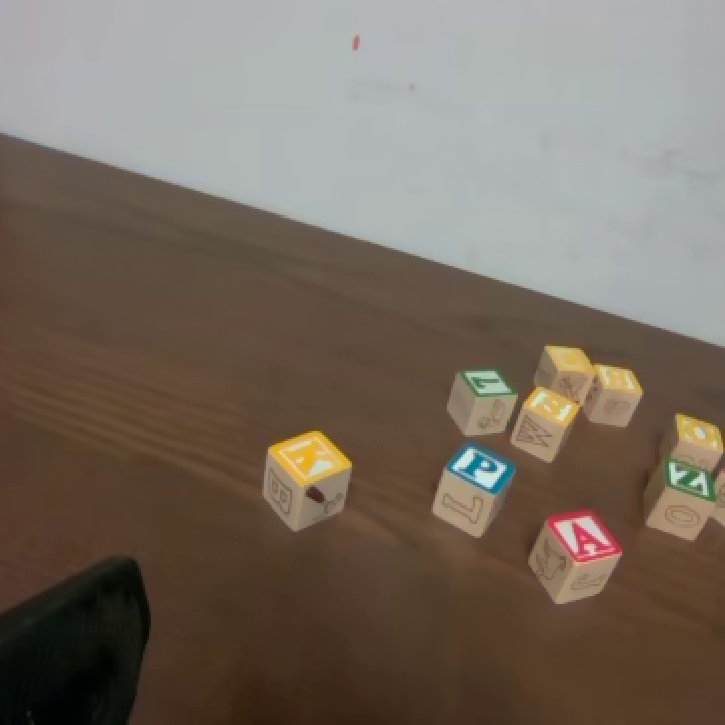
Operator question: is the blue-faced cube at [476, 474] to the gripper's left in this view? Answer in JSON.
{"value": false}
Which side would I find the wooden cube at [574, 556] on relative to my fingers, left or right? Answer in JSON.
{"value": "right"}
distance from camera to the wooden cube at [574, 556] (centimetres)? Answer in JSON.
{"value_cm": 29.8}
